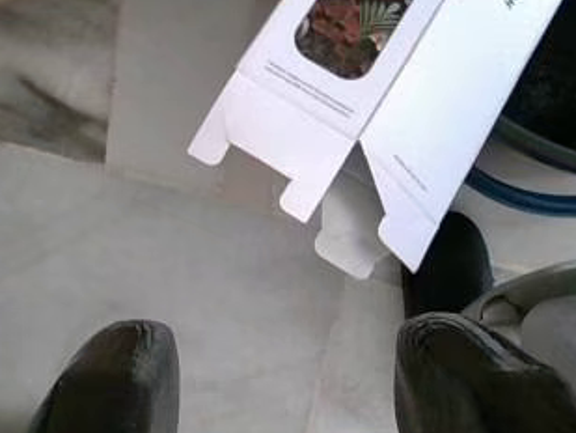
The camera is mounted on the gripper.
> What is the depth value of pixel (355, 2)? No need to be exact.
Around 35 centimeters.
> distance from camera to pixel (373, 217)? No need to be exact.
That's 34 centimeters.
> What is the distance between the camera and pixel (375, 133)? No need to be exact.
33 centimeters or so.
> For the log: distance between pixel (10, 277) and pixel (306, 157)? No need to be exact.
44 centimeters or so.
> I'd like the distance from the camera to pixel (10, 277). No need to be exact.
That's 67 centimeters.
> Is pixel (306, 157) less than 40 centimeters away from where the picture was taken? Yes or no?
yes
